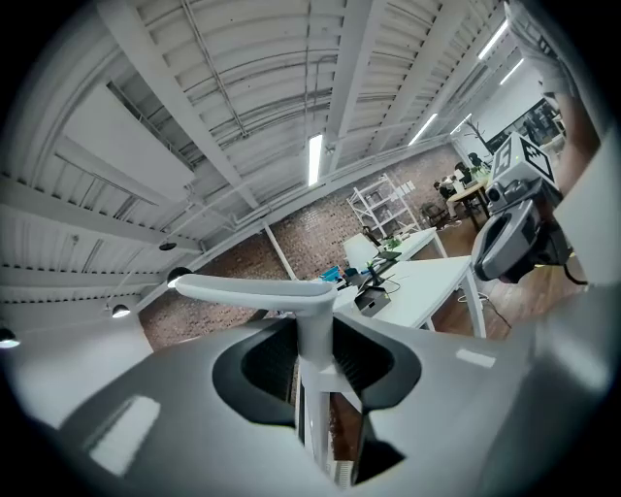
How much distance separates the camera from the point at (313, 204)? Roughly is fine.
3.7 meters
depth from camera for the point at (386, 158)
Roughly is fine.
3.9 meters
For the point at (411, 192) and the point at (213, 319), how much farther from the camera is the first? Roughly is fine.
0.7 meters
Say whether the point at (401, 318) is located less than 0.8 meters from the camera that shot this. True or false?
true
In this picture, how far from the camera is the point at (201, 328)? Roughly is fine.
3.0 meters
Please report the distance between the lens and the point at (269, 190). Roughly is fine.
3.3 meters
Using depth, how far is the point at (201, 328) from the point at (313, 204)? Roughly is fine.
4.5 meters
